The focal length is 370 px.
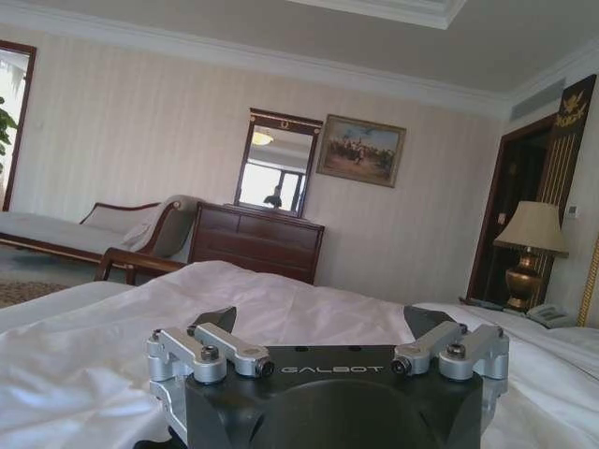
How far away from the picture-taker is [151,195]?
141.70 inches

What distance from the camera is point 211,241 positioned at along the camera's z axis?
3.170 metres

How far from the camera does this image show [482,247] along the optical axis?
3385 millimetres

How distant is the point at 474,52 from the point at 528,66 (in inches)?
17.81

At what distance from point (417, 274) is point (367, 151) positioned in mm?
1285

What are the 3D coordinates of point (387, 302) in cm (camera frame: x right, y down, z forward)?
(38.9, 33.3, 166.3)

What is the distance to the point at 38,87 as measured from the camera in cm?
358.0

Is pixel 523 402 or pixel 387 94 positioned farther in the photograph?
pixel 387 94

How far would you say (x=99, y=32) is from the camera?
3.562 meters

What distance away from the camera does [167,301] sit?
39.50 inches

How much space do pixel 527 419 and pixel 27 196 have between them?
4308 mm

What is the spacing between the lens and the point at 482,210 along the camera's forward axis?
352.5cm

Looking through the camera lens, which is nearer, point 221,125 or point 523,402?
point 523,402

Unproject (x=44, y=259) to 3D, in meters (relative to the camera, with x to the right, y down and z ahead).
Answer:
(-2.315, 0.281, 3.321)

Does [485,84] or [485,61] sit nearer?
[485,61]

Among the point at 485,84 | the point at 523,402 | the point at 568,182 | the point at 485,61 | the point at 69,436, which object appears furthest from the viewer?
the point at 485,84

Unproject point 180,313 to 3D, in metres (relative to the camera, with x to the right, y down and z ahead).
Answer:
(-0.311, 0.220, 0.953)

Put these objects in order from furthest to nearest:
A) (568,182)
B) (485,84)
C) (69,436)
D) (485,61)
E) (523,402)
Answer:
(485,84)
(485,61)
(568,182)
(523,402)
(69,436)

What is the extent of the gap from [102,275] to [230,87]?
95.34 inches

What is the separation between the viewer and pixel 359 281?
11.754 feet

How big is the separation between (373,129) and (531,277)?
1923 millimetres

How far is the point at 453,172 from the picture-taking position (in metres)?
3.526

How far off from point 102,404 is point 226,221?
2.682 metres
